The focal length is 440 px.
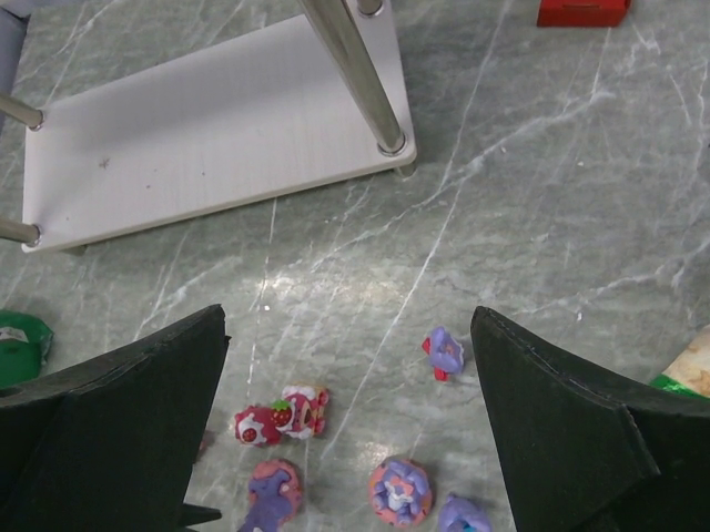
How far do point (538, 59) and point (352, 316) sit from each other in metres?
0.343

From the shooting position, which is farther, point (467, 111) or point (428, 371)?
point (467, 111)

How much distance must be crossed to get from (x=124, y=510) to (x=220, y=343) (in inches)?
2.38

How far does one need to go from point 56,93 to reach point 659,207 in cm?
82.5

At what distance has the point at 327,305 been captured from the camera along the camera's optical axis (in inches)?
19.06

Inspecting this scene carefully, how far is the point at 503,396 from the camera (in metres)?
0.116

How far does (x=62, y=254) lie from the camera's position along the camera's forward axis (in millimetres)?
606

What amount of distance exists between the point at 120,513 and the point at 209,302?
18.16 inches

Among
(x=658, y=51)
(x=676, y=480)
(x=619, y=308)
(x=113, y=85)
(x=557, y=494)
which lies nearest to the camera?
(x=676, y=480)

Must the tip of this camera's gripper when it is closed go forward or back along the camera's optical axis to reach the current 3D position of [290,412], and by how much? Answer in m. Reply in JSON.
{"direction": "forward", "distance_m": 0.262}

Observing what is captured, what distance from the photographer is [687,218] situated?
0.402 meters

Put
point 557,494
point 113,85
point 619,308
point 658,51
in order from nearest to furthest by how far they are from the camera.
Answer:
point 557,494 → point 619,308 → point 658,51 → point 113,85

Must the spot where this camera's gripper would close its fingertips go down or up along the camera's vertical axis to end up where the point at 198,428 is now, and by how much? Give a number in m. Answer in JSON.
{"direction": "down", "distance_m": 0.029}

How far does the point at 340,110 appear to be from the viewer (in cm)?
44.8

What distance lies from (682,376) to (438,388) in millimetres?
204

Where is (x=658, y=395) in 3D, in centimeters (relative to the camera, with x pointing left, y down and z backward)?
(-5.2, 2.3, -7.6)

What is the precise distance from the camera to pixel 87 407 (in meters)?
0.076

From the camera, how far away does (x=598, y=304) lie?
0.410 metres

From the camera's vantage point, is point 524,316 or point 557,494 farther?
point 524,316

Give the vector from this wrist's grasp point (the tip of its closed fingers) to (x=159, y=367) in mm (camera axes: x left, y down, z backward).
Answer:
(43, 6, 48)

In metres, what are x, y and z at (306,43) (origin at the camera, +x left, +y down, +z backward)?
(0.062, -0.240, -0.474)

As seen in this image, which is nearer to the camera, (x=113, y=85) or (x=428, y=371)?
(x=428, y=371)

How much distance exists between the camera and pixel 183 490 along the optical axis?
0.116 metres

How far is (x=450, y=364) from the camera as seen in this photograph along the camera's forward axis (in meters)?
0.390

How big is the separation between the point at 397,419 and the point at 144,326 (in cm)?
33.7

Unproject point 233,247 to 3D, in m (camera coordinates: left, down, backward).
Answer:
(0.158, -0.019, -0.530)

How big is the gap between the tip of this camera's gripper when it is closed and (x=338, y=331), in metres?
0.332
